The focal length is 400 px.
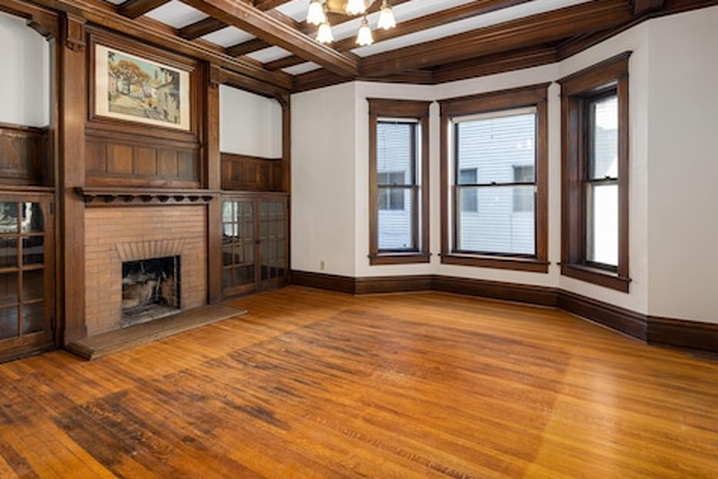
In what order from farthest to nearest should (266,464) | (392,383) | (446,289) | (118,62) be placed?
1. (446,289)
2. (118,62)
3. (392,383)
4. (266,464)

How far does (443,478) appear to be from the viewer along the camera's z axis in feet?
6.61

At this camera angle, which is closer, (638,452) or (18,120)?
(638,452)

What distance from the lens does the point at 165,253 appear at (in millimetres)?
4335

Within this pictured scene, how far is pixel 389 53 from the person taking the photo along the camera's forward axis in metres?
4.93

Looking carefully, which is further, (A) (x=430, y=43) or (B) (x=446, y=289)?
(B) (x=446, y=289)

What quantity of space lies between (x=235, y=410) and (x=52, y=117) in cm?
305

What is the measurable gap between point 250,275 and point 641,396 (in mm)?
4326

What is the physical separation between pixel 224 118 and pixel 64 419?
3933mm

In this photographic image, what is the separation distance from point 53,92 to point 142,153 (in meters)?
0.98

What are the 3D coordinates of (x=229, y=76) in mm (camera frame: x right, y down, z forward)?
(-1673, -2098, 4911)

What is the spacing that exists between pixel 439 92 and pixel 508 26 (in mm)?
1412

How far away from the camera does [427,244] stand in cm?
569

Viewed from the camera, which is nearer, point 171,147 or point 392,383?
point 392,383

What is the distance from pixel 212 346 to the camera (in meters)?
3.64

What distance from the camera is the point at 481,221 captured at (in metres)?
5.47

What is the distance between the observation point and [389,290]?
5645 mm

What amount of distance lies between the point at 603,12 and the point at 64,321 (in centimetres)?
566

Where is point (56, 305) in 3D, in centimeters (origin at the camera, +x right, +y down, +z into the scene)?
(-268, 58, 348)

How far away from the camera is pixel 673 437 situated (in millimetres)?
2383

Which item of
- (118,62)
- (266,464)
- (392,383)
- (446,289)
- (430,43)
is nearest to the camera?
(266,464)

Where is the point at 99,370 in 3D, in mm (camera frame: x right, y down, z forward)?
(-2022, 1007, 3108)

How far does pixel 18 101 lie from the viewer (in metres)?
3.32
